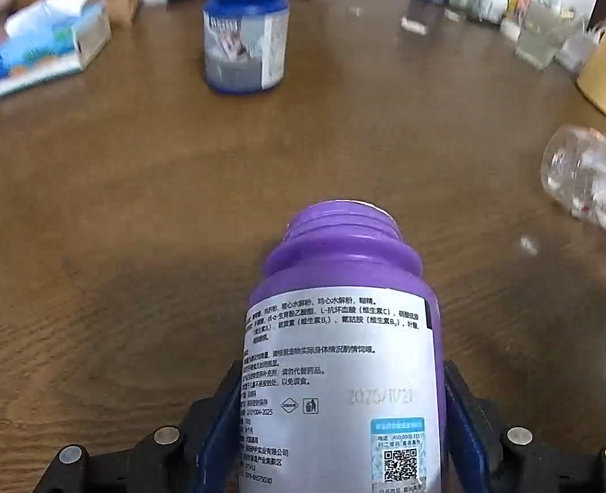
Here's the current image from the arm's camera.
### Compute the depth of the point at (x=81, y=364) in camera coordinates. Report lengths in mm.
131 mm.

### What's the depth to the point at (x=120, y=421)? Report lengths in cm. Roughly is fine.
12 cm.

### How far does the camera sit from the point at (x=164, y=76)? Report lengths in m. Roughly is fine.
0.27 m.

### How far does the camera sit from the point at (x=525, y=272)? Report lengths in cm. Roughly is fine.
18 cm.

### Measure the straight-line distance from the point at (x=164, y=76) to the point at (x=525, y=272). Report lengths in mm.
320 mm.

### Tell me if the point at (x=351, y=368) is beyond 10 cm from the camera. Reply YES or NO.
NO.

